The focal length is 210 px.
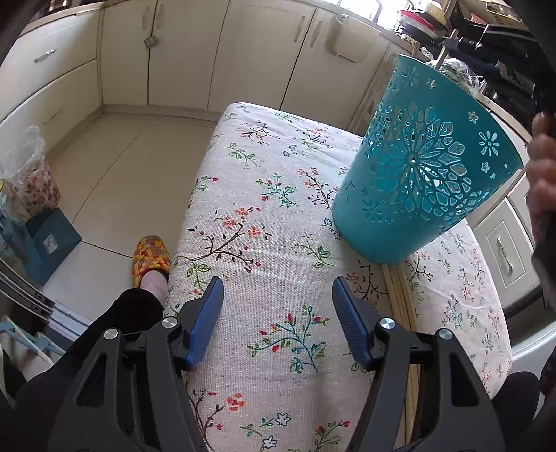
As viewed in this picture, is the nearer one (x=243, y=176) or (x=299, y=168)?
(x=243, y=176)

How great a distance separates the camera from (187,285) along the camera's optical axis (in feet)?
0.399

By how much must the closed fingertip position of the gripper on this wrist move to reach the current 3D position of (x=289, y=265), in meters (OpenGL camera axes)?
(0.009, 0.005, -0.025)

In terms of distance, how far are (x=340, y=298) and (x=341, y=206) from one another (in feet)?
0.352

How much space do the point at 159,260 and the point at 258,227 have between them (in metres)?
0.405

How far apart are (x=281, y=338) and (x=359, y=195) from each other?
0.122m

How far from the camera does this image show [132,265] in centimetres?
48.8

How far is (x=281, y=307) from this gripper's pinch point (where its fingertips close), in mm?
20

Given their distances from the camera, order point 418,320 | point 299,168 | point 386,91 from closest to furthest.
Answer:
point 386,91, point 418,320, point 299,168

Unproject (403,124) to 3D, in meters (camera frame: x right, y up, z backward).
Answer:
(0.082, 0.065, -0.109)

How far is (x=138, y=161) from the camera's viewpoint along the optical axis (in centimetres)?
73.9

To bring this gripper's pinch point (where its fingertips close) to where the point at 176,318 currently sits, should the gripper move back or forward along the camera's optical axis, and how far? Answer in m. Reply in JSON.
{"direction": "back", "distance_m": 0.055}

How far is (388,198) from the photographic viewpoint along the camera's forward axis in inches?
5.50

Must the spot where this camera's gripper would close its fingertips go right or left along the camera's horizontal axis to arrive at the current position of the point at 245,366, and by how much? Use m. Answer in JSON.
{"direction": "left", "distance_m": 0.018}

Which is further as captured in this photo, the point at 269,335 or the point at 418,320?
the point at 418,320

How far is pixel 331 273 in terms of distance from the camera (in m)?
0.163

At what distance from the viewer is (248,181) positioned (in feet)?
0.641

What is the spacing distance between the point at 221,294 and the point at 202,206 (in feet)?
0.252

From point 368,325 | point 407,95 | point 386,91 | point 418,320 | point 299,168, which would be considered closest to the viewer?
point 368,325

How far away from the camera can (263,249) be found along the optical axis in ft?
0.515

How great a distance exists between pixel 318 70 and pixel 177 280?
103.9 cm

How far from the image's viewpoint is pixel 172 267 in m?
0.130

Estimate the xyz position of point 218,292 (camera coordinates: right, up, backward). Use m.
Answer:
(-0.033, -0.038, -0.113)

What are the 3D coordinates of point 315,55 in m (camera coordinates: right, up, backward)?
(0.172, 0.769, -0.728)

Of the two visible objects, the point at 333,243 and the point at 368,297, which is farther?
the point at 333,243

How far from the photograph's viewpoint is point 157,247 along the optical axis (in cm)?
49.1

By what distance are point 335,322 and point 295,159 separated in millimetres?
181
